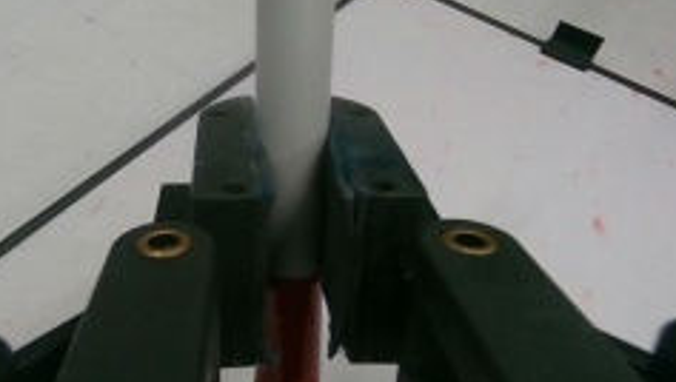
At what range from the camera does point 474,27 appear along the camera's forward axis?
226 mm

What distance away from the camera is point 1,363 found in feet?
0.186

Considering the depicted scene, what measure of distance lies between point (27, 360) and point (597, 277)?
135 mm

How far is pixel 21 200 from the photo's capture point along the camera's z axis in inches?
5.62

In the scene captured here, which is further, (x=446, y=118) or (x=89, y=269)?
(x=446, y=118)

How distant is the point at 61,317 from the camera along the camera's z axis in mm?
122

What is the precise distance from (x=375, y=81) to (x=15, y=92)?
0.351 feet

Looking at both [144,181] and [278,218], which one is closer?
[278,218]

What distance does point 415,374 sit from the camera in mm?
84

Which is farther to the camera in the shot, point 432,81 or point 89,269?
point 432,81

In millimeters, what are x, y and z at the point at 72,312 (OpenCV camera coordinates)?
(-56, 26, 124)

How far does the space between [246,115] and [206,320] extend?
48 millimetres

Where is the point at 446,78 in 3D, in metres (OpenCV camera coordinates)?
(0.033, -0.036, 0.203)

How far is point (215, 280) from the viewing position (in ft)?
0.228

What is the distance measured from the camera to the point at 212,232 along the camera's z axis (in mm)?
78

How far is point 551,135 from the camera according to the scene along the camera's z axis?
193 mm

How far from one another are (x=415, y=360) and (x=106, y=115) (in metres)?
0.122
